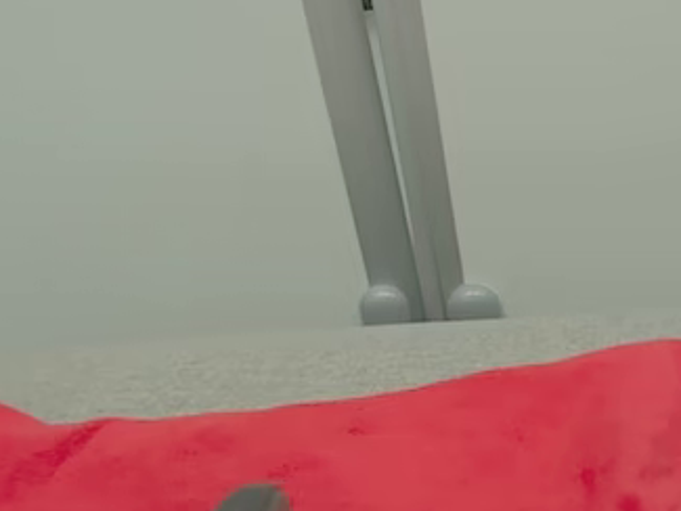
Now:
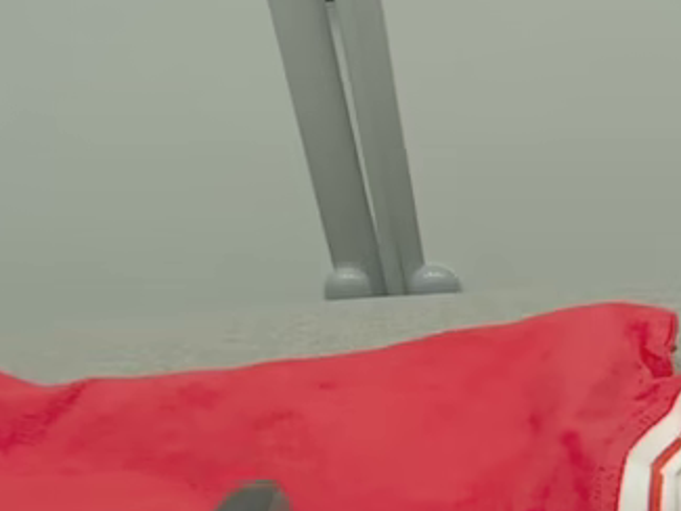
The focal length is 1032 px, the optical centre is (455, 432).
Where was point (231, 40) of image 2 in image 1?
[264, 49]
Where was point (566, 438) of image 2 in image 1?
[625, 503]
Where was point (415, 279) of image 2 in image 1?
[455, 299]
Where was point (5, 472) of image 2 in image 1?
out of view
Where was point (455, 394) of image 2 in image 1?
[496, 443]
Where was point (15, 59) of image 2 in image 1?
[42, 69]
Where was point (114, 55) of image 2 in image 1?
[143, 65]
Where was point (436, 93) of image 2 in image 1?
[477, 104]
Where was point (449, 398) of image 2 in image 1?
[489, 448]
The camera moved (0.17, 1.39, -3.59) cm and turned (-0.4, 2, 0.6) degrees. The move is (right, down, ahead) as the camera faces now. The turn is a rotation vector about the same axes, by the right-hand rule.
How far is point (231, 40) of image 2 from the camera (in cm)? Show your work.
Match in image 1: (264, 49)
Lens distortion: small
Without the rotation = (264, 49) rotated by (0.4, -2, -0.6) degrees = (222, 40)
Shift in x = 222 - 231 = -9 px, too small to triangulate
Estimated depth ≈ 72.7 cm
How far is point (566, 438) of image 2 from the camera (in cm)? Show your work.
Match in image 1: (625, 503)
Lens distortion: small
Without the rotation = (625, 503) rotated by (0.4, -2, -0.6) degrees = (589, 494)
Shift in y = 494 - 438 = 56 px
Pixels from centre = 494 - 432 = 62 px
Depth = (focal length · move down - pixels from centre · move ahead) / shift = (1032 · 1.39 - 62 · (-3.59)) / 56 = (1434.48 - (-222.58)) / 56 = 1657.06 / 56 = 29.6 cm
